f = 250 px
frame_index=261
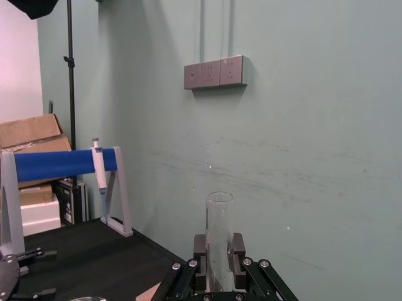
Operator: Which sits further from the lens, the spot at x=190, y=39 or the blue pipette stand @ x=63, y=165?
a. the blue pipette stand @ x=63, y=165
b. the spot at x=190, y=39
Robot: b. the spot at x=190, y=39
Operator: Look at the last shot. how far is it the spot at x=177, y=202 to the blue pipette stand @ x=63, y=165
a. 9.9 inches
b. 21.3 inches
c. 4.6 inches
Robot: b. 21.3 inches
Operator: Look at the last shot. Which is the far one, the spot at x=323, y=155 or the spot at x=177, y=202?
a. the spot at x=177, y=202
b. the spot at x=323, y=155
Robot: a. the spot at x=177, y=202
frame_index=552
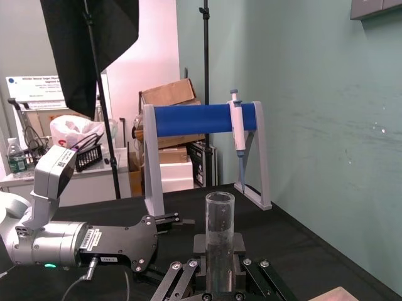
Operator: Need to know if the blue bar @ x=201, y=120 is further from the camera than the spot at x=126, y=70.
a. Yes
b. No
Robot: b. No
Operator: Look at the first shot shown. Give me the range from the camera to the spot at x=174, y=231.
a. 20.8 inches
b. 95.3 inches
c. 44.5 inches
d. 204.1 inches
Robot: c. 44.5 inches
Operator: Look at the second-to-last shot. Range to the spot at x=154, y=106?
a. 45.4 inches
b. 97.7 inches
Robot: a. 45.4 inches
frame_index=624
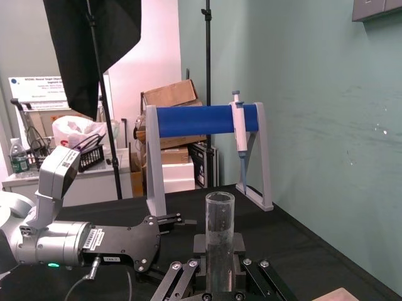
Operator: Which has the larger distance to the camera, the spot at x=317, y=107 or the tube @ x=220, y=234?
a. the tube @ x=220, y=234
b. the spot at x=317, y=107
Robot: b. the spot at x=317, y=107
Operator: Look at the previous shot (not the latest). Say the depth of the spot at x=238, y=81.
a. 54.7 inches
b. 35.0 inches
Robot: a. 54.7 inches
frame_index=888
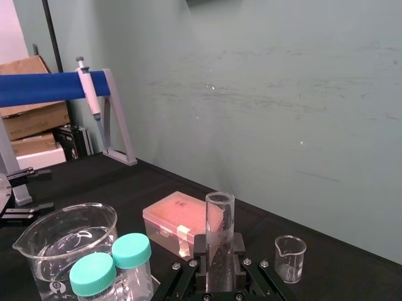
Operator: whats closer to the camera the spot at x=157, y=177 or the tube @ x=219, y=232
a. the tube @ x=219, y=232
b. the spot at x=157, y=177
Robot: a. the tube @ x=219, y=232
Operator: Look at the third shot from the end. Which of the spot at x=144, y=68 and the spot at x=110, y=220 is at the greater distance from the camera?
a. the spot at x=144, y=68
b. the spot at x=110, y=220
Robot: a. the spot at x=144, y=68
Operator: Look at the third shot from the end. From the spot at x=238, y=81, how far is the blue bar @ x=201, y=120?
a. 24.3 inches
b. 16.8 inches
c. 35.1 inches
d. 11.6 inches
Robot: c. 35.1 inches
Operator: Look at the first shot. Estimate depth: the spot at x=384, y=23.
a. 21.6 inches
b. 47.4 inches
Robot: a. 21.6 inches
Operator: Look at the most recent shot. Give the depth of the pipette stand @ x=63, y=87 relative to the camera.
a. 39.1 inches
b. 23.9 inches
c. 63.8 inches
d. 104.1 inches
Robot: b. 23.9 inches
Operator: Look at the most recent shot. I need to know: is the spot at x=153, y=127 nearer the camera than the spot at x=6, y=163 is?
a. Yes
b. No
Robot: b. No
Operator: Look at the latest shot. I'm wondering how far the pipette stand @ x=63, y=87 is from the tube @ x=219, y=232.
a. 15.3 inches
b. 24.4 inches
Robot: b. 24.4 inches
